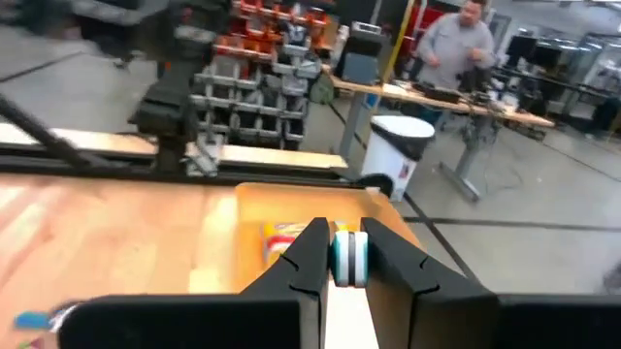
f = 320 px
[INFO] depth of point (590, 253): 2.3 m
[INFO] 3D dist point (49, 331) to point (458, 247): 2.1 m
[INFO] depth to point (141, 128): 0.5 m
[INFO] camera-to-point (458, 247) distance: 2.0 m
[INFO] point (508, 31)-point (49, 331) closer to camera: point (49, 331)
